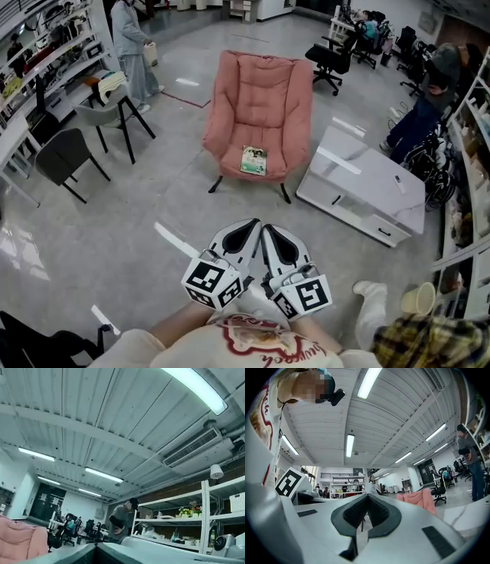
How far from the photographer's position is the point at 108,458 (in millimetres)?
3335

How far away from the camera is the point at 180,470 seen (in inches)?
109.02

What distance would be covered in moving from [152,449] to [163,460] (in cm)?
37.6

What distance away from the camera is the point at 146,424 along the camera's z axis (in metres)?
2.252

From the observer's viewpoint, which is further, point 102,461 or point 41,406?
point 102,461

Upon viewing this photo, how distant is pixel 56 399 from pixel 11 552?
2.446 m

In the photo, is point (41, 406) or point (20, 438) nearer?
point (41, 406)

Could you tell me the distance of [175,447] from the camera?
8.550 ft

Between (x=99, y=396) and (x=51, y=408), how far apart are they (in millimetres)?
1068

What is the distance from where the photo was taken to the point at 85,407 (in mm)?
2019

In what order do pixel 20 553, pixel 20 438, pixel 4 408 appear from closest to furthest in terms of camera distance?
1. pixel 20 553
2. pixel 4 408
3. pixel 20 438

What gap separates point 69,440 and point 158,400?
2247 mm

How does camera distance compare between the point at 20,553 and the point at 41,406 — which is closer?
the point at 20,553

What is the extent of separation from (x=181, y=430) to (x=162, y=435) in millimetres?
367

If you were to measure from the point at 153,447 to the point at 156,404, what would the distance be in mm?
1055

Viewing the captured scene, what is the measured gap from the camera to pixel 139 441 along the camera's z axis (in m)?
2.640

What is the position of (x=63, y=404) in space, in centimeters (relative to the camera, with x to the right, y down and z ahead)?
(-105.0, -123.0, 194.0)

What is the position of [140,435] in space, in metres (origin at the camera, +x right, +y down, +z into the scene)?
(0.394, -0.638, 2.509)

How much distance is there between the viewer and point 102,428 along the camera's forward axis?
243.2 centimetres

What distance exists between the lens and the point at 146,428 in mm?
2325

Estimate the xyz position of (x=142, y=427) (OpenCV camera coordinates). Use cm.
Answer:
(41.3, -76.9, 230.5)

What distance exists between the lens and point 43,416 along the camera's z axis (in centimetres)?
201.2

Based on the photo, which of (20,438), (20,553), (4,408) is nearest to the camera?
(20,553)
